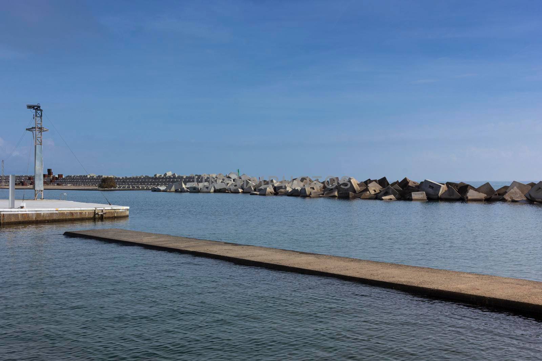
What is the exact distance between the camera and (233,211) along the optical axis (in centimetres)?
3809

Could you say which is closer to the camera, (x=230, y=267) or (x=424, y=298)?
(x=424, y=298)

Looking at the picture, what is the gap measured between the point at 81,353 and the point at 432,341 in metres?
4.88

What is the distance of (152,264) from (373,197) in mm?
46427

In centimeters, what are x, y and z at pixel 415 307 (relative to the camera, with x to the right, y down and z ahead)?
(255, 224, 825)

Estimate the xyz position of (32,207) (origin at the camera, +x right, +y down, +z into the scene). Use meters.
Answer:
(-13.29, 1.53, 26.09)

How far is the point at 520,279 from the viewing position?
9.65m

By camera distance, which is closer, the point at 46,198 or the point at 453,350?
the point at 453,350

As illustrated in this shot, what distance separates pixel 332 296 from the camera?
29.5 ft

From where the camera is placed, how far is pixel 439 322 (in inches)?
295

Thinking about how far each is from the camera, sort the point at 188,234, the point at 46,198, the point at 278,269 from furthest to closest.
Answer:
the point at 46,198
the point at 188,234
the point at 278,269

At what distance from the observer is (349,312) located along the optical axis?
8031 mm

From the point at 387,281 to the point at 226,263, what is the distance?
4606 millimetres

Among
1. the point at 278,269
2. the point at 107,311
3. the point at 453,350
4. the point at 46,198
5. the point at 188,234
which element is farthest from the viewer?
the point at 46,198

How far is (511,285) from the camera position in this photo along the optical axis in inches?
360

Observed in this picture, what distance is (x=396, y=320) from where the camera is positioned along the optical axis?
759cm

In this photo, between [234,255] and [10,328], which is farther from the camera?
[234,255]

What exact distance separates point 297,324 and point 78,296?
15.1 feet

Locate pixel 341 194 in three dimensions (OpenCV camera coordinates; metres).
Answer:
(8.95, 1.79, 59.12)

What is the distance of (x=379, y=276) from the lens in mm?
10109

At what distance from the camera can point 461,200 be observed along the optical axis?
53.3m

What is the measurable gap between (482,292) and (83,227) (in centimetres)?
2022

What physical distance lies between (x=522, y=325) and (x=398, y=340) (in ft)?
6.96
